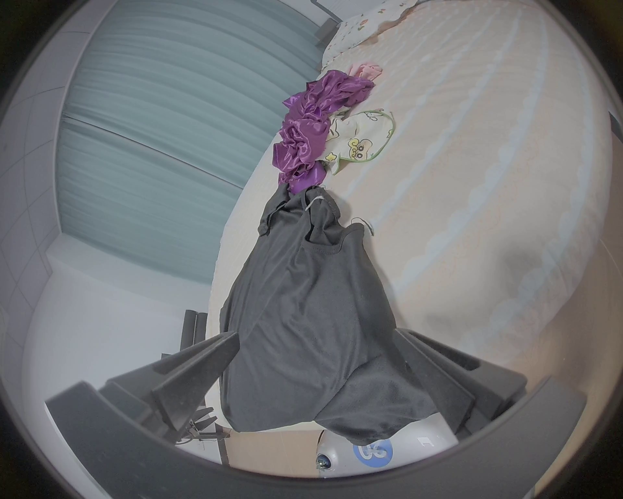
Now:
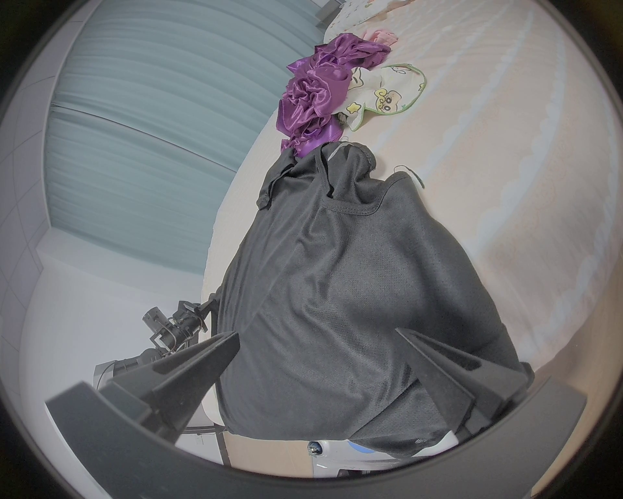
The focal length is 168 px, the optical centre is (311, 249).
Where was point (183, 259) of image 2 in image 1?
[190, 270]
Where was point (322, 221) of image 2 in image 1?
[302, 256]
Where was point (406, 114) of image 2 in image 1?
[373, 163]
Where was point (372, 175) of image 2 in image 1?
[340, 221]
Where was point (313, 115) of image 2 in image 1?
[300, 162]
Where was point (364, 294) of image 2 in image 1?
[326, 313]
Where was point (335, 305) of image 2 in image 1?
[308, 320]
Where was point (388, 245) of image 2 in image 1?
[343, 279]
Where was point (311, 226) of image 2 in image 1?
[296, 258]
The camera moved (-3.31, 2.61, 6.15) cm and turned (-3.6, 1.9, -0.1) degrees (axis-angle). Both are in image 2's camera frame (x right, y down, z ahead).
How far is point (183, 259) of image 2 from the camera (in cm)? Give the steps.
In image 1: (190, 270)
Lens distortion: too large to triangulate
Estimated depth ~ 197.6 cm
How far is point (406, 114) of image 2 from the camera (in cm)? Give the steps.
In image 1: (373, 163)
Lens distortion: too large to triangulate
Estimated depth ~ 15.4 cm
